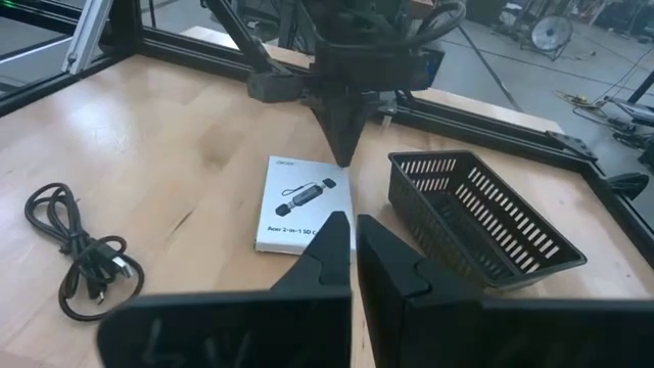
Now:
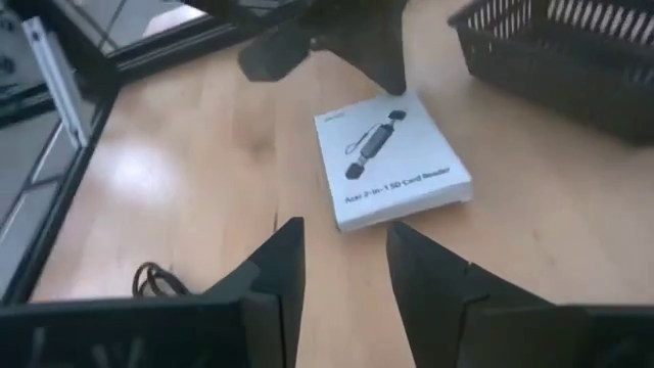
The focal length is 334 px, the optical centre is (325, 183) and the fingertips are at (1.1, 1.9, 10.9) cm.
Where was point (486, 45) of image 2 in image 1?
[406, 187]
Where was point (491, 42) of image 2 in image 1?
[409, 187]
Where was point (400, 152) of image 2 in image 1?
[319, 211]
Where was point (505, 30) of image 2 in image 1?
[425, 186]
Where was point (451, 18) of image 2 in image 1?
[391, 154]
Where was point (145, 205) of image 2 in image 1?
[85, 149]
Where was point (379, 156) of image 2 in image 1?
[304, 207]
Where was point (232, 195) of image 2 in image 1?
[166, 181]
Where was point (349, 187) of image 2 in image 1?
[274, 220]
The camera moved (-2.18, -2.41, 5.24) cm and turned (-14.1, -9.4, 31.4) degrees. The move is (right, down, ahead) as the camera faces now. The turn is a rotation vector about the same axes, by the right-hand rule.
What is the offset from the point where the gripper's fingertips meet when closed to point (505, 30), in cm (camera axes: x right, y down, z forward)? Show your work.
Same point in image 1: (425, 186)
Lens distortion: small
Corrected for the turn = (425, 186) rotated by (14.1, 9.4, -31.4) degrees = (454, 28)
Disparity in x = 454 − 505 = -51 px
Pixels from centre = 454 − 325 = 129 px
Depth = (focal length × move right − pixels from centre × move ahead) ÷ disparity = (334 × (-2.18) − 129 × 5.24) ÷ (-51) = (-728.12 − 675.96) ÷ (-51) = -1404.08 ÷ (-51) = 27.5 cm
Right of the camera ≈ 15.0 cm
Down from the camera ≈ -12.8 cm
From the fingertips = (right, down, depth) − fingertips = (15.0, -12.8, 27.5) − (1.1, 1.9, 10.9) = (13.9, -14.7, 16.6) cm
Between the fingers? no
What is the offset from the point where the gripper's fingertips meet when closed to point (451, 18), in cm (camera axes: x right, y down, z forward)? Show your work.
Same point in image 1: (391, 154)
Lens distortion: small
Corrected for the turn = (391, 154) rotated by (14.1, 9.4, -31.4) degrees = (403, 18)
Disparity in x = 403 − 451 = -48 px
Pixels from centre = 403 − 325 = 78 px
Depth = (focal length × move right − pixels from centre × move ahead) ÷ disparity = (334 × (-2.18) − 78 × 5.24) ÷ (-48) = (-728.12 − 408.72) ÷ (-48) = -1136.84 ÷ (-48) = 23.7 cm
Right of the camera = (x − centre x) × depth ÷ focal length = (451 − 325) × 23.7 ÷ 334 = 8.9 cm
Down from the camera = (y − centre y) × depth ÷ focal length = (18 − 183) × 23.7 ÷ 334 = -11.7 cm
From the fingertips = (right, down, depth) − fingertips = (8.9, -11.7, 23.7) − (1.1, 1.9, 10.9) = (7.8, -13.6, 12.8) cm
Between the fingers? no
